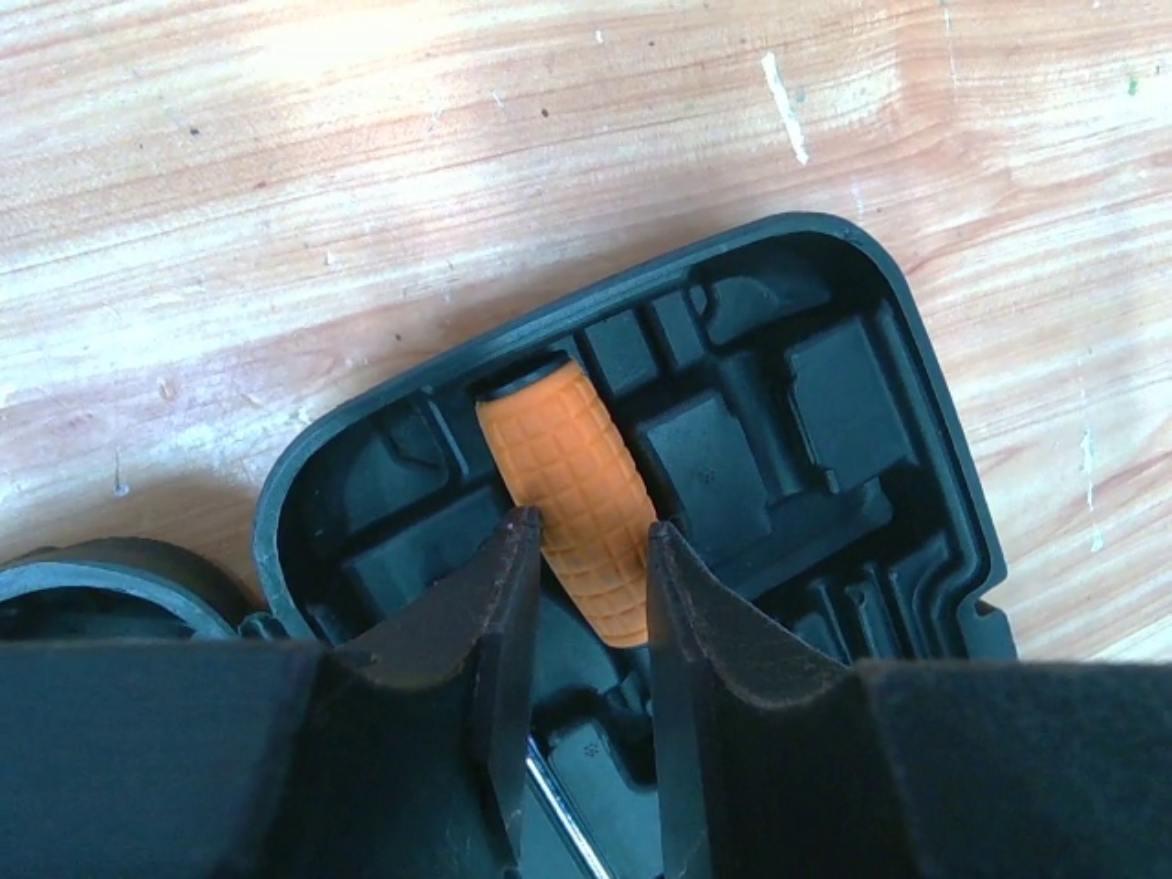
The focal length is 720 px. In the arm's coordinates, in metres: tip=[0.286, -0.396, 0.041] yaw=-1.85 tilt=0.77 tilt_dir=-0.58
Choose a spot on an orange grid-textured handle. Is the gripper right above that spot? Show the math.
Orange grid-textured handle: at (555, 440)
Where the gripper would land: (593, 534)
Gap right in the picture ≈ -0.009 m
Gap up in the picture ≈ 0.020 m
Picture right, in the arm's axes = (cos(yaw), sin(yaw)) = (cos(-1.85), sin(-1.85)) = (-0.276, -0.961)
Picture up, in the arm's axes = (-sin(yaw), cos(yaw)) = (0.961, -0.276)
Move = gap right × picture right + gap up × picture up = -0.009 × (-0.276, -0.961) + 0.020 × (0.961, -0.276) = (0.022, 0.003) m
Goal = tip + move = (0.286, -0.396) + (0.022, 0.003) = (0.308, -0.393) m
Distance to move = √(0.022² + 0.003²) = 0.022 m
Lined up (within 0.02 m)? 0.022 ≥ 0.02, so no
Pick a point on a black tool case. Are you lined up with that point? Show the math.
Black tool case: at (762, 367)
Where the gripper would land: (593, 534)
Gap right in the picture ≈ 0.041 m
Gap up in the picture ≈ 0.035 m
Picture right, in the arm's axes = (cos(yaw), sin(yaw)) = (cos(-1.85), sin(-1.85)) = (-0.276, -0.961)
Picture up, in the arm's axes = (-sin(yaw), cos(yaw)) = (0.961, -0.276)
Move = gap right × picture right + gap up × picture up = 0.041 × (-0.276, -0.961) + 0.035 × (0.961, -0.276) = (0.022, -0.049) m
Goal = tip + move = (0.286, -0.396) + (0.022, -0.049) = (0.308, -0.445) m
Distance to move = √(0.022² + (-0.049)²) = 0.054 m
Lined up (within 0.02 m)? 0.054 ≥ 0.02, so no
